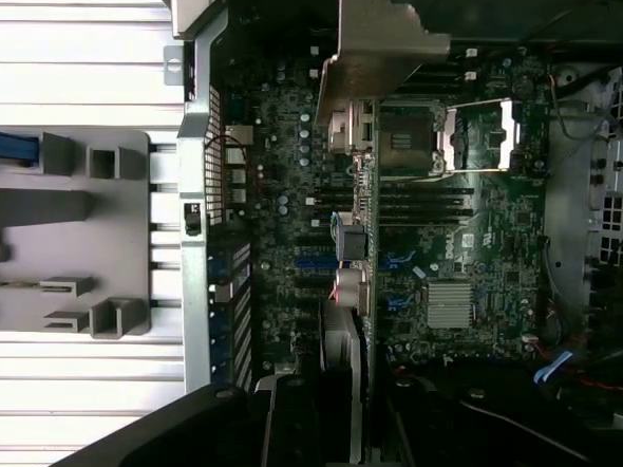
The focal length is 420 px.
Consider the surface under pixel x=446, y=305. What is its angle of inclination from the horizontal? 2°.
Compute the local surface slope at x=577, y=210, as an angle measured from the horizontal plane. 0°.
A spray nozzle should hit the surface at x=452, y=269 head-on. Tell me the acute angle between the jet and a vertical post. 1°.
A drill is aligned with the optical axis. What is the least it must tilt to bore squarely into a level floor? 5°.
